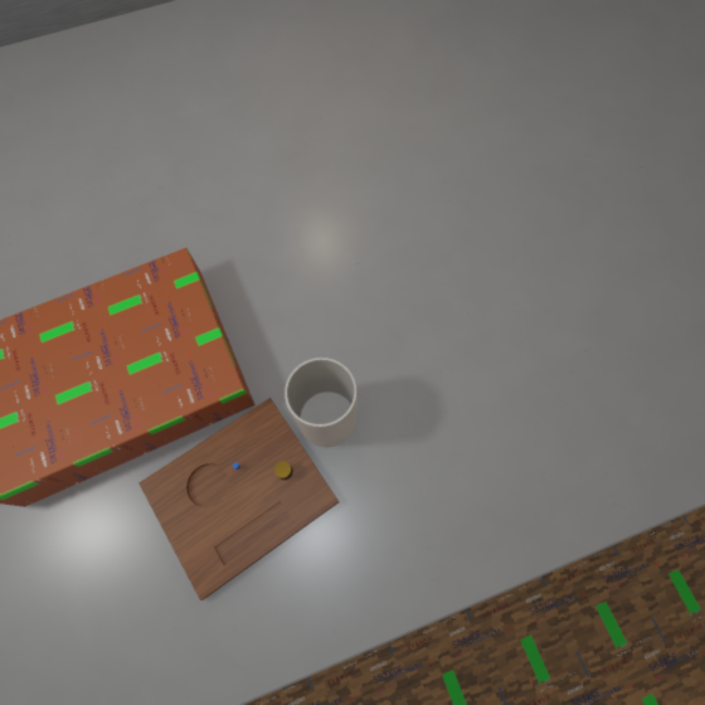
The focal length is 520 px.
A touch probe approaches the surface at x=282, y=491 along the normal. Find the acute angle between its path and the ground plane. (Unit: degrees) About 90°.
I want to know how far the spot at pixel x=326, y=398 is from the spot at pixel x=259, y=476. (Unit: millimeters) About 105 mm.
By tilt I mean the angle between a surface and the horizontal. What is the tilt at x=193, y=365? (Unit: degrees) About 0°.
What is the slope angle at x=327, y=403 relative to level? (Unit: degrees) About 0°.
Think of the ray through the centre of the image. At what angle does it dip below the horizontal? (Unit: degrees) About 69°.
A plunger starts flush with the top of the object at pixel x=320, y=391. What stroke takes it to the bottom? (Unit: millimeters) About 96 mm.
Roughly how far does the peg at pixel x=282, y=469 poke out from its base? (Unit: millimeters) About 17 mm.
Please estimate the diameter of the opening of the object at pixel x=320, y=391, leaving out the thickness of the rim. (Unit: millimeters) About 59 mm.
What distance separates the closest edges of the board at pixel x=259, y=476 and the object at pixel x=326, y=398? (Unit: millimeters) About 7 mm.
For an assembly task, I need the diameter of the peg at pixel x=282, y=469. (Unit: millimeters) About 16 mm.
